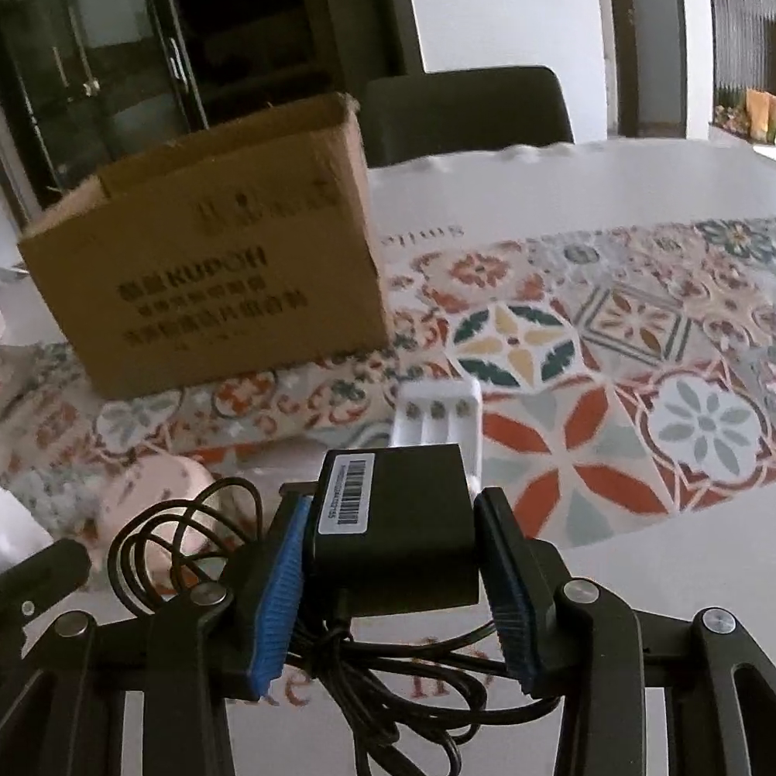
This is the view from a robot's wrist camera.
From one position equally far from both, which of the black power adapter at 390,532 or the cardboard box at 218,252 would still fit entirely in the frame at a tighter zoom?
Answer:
the black power adapter
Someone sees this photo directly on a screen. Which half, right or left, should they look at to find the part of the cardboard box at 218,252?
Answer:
left
